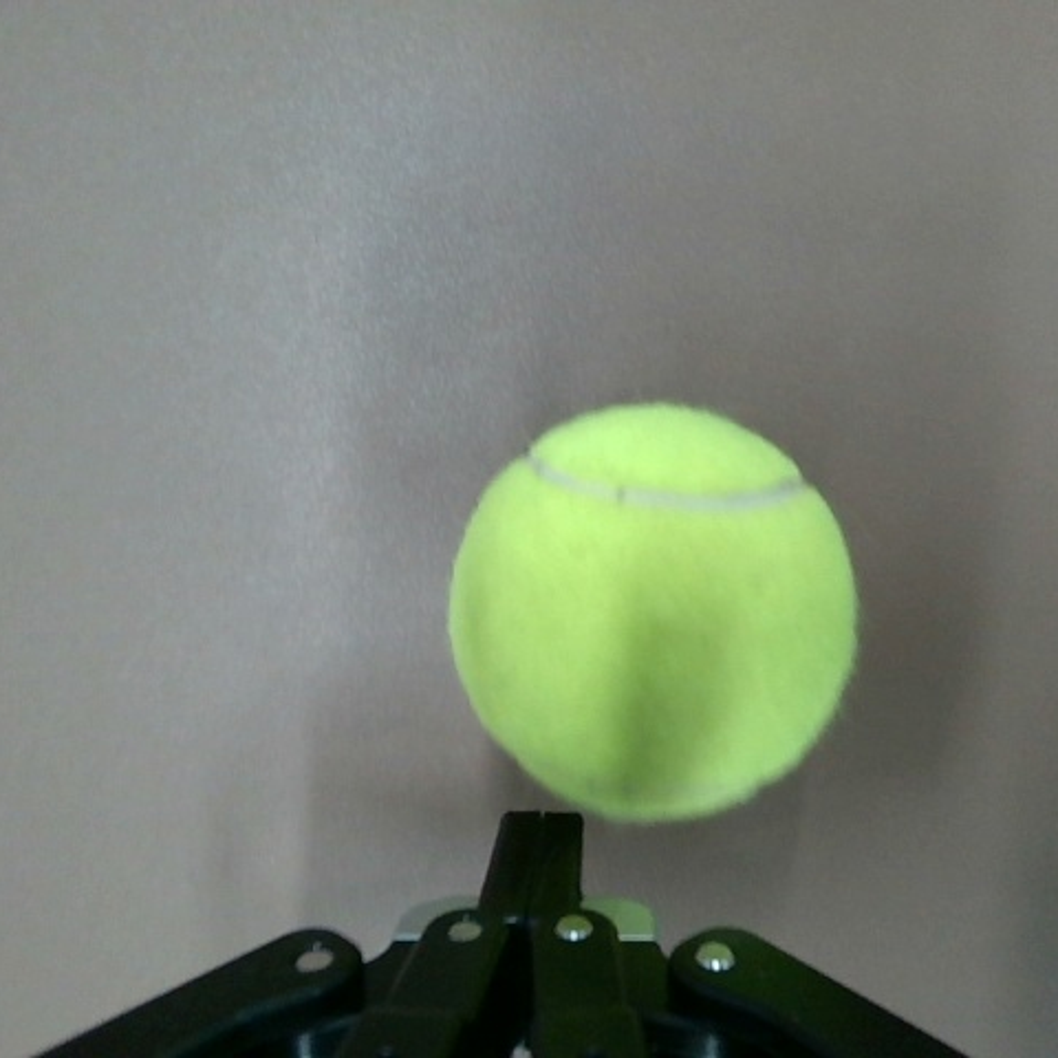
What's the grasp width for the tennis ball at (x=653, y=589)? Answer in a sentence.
The width across the tennis ball at (x=653, y=589) works out to 68 mm.

